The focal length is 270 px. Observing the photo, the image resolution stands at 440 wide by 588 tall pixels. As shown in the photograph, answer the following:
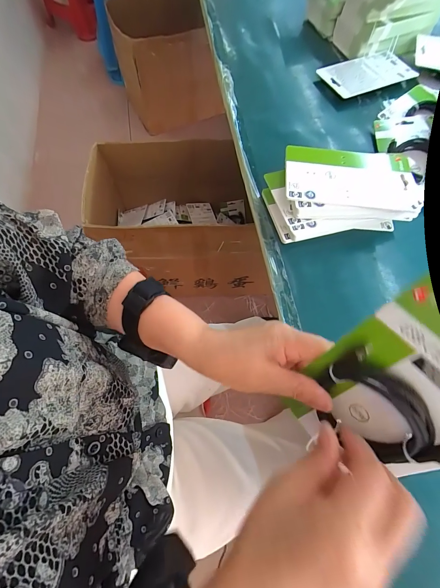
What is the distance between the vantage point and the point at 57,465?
0.20 m

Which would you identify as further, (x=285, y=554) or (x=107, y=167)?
(x=107, y=167)

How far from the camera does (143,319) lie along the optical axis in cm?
26.7

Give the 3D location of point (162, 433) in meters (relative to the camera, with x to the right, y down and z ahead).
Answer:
(-0.076, 0.186, 0.366)

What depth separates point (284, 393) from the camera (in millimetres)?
227

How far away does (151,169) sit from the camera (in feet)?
3.08

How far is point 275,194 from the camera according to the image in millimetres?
410

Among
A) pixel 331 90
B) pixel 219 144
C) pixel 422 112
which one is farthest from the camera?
pixel 219 144

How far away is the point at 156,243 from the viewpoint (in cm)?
76.5

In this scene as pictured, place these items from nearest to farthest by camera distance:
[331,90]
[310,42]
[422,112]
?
[422,112]
[331,90]
[310,42]

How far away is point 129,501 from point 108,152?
888 mm

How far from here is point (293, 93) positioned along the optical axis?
1.728 ft

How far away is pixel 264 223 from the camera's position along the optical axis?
426mm

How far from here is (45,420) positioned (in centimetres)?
19.5

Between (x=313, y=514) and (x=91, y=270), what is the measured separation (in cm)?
26.9

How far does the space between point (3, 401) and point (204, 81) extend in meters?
1.60

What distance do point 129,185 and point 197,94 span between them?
78.8 centimetres

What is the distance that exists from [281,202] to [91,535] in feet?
1.39

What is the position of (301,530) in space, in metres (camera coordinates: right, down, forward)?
(0.048, 0.140, 0.162)

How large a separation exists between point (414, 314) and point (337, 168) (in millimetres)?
312

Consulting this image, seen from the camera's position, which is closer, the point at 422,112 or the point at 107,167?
the point at 422,112

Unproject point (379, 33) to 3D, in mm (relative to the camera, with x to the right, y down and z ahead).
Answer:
(325, -532, 561)

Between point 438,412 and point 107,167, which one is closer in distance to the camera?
point 438,412
